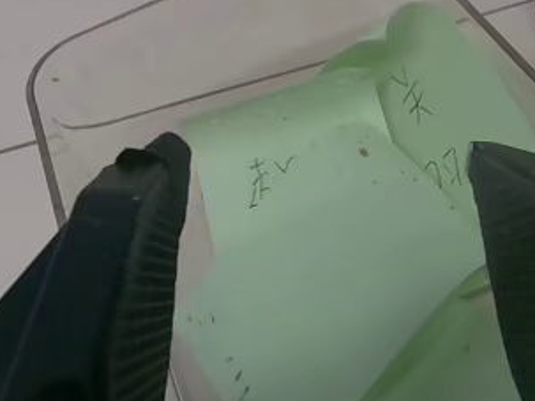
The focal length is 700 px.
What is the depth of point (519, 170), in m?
0.09
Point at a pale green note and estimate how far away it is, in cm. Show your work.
Position in the image: (301, 313)
Opposite edges: (222, 399), (421, 172)
Apparent size = sqrt((421 - 222)^2 + (399 - 172)^2) = 302 px
Real size: about 7.5 cm
Distance from the camera = focal length * real size / apparent size = 700 * 7.5 / 302 = 17.4 cm
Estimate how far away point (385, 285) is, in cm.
16.6
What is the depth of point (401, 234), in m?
0.17
